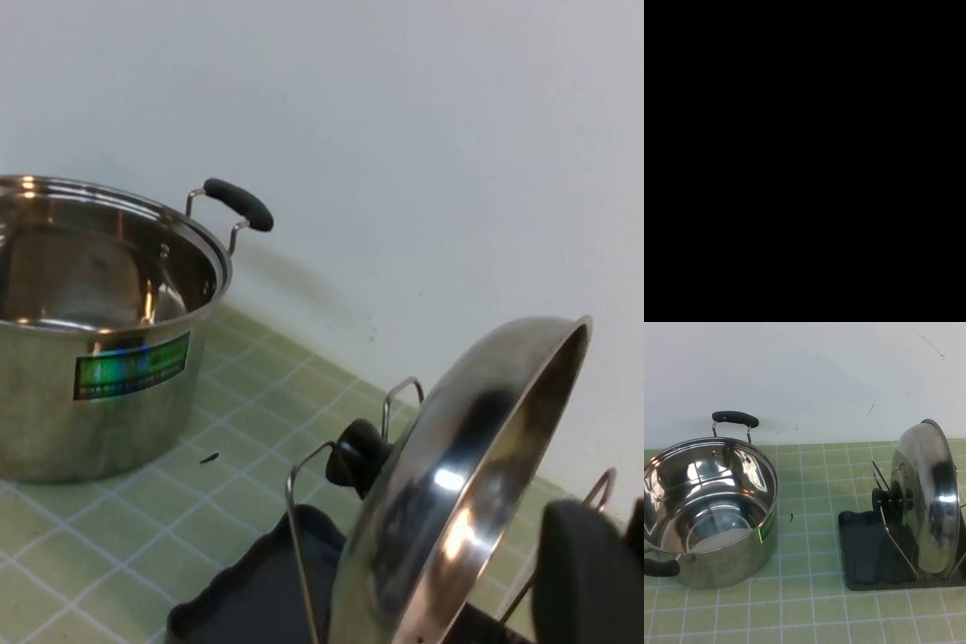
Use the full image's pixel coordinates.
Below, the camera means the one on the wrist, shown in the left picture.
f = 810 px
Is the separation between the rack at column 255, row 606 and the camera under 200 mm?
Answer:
no
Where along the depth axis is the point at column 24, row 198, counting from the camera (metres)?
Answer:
0.61 m
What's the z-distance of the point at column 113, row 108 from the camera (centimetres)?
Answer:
77 cm
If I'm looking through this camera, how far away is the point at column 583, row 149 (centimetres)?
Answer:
56 cm
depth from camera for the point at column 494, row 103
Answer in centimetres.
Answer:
58 cm
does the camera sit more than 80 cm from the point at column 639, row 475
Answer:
no
